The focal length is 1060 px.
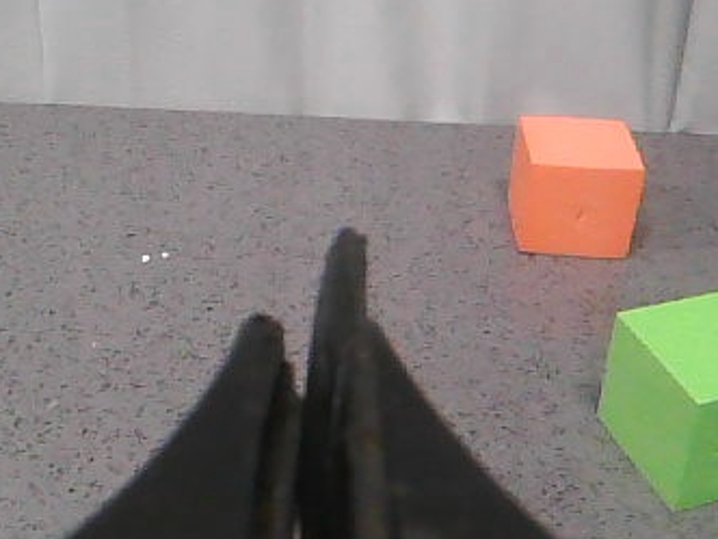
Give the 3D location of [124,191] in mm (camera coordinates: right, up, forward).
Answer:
(-147, 48, 658)

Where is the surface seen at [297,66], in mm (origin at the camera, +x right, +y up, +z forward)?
(-43, 143, 736)

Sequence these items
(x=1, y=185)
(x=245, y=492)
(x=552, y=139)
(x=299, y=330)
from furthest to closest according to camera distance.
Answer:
(x=1, y=185)
(x=552, y=139)
(x=299, y=330)
(x=245, y=492)

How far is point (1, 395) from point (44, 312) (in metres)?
0.062

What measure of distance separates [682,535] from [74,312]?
311mm

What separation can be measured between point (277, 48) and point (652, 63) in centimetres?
25.9

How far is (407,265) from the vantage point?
1.997ft

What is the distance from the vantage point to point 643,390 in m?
0.471

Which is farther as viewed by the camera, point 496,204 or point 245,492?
point 496,204

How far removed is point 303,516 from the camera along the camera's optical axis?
0.362ft

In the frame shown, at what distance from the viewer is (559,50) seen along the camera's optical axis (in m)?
0.726

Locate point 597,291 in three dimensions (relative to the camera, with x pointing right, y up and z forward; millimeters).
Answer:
(132, -11, 598)

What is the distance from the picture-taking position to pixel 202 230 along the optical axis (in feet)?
2.058

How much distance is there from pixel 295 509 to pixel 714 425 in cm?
37.8

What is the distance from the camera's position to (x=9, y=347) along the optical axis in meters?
0.534

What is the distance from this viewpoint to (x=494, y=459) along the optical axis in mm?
489

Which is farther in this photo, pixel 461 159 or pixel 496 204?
pixel 461 159

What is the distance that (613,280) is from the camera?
0.606 meters

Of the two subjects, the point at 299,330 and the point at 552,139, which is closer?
the point at 299,330

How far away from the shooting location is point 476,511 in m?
0.078

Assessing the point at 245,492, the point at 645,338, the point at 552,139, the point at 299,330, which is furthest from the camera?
the point at 552,139

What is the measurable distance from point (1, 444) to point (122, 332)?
9.0cm

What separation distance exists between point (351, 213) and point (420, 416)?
55.9cm
